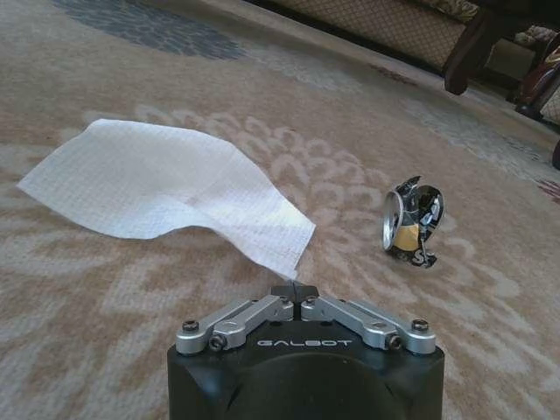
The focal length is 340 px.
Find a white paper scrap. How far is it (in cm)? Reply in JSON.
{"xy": [176, 179], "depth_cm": 25.6}
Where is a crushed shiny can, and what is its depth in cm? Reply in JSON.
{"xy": [411, 220], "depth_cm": 27.2}
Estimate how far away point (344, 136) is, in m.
0.515
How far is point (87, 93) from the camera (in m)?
0.359
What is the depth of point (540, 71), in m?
1.605
